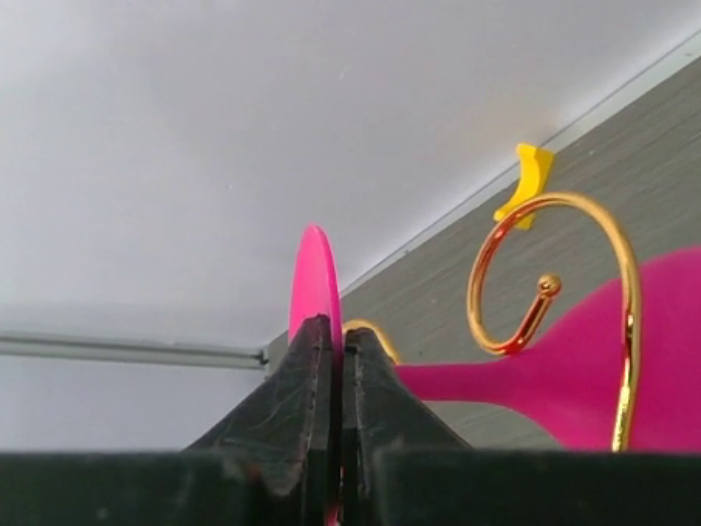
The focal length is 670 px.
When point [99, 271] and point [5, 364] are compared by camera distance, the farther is point [5, 364].
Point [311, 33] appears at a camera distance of 48.3 centimeters.
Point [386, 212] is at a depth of 74.4 centimeters.
